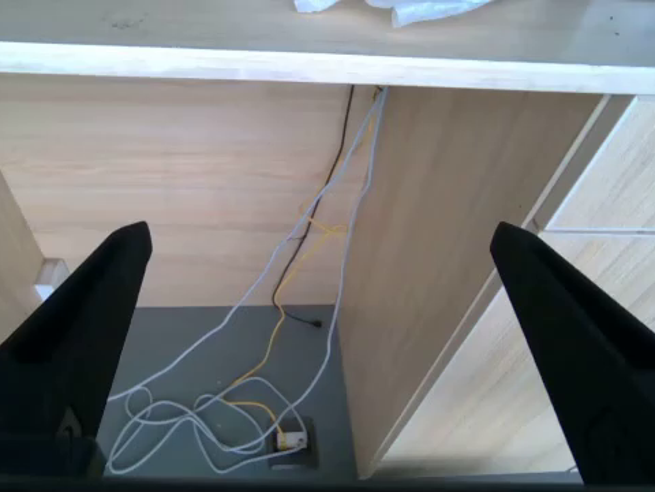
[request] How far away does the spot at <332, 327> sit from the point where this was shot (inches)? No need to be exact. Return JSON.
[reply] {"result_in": 47}
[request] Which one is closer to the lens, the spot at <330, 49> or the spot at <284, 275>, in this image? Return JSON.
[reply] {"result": "spot at <330, 49>"}
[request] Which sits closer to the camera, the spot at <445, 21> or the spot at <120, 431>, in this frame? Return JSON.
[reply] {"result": "spot at <445, 21>"}
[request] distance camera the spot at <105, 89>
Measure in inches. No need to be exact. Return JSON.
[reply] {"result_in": 30}
